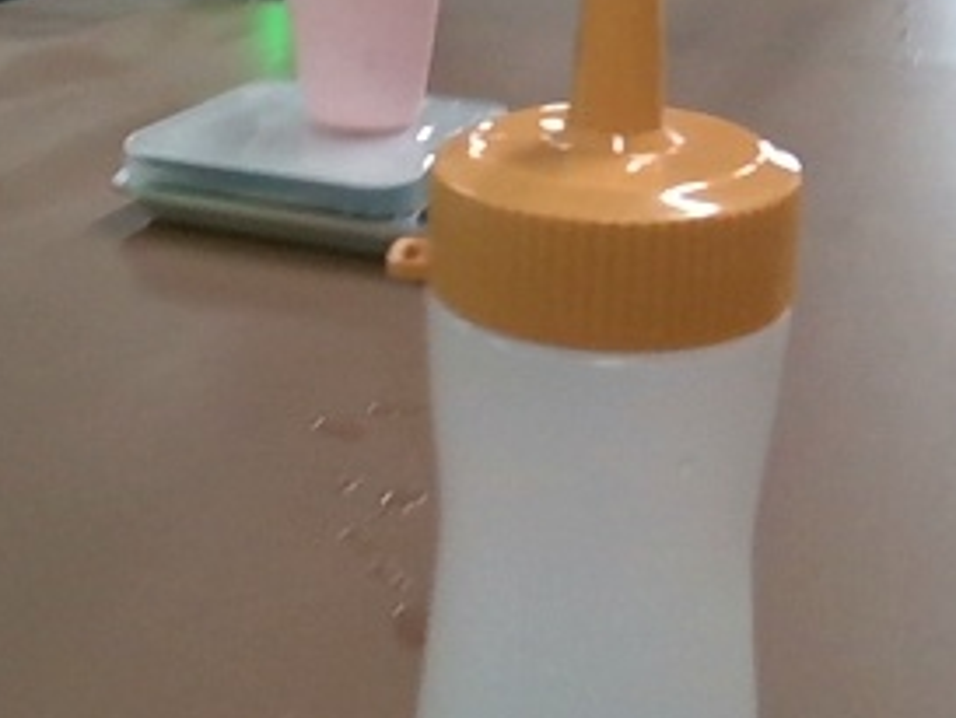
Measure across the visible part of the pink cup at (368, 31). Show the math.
Physical span ~ 6.4 cm
Endpoints: (295, 31), (435, 31)
Span in the image = 435 - 295 = 140 px
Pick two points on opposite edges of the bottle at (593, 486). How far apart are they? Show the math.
Physical span ~ 4.8 cm
Endpoints: (438, 479), (757, 494)
Span in the image = sqrt((757 - 438)**2 + (494 - 479)**2) = 319 px
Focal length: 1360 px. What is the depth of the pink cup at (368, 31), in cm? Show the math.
Distance from the camera = focal length * physical span / span in the image = 1360 * 6.4 / 140 = 62.2 cm
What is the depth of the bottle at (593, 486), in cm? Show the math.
Distance from the camera = focal length * physical span / span in the image = 1360 * 4.8 / 319 = 20.5 cm
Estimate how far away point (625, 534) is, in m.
0.19
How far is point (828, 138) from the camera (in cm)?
77.4
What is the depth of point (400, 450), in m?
0.44
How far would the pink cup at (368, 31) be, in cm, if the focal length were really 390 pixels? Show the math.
Distance from the camera = focal length * physical span / span in the image = 390 * 6.4 / 140 = 17.8 cm
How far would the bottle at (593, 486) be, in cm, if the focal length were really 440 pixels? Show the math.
Distance from the camera = focal length * physical span / span in the image = 440 * 4.8 / 319 = 6.6 cm
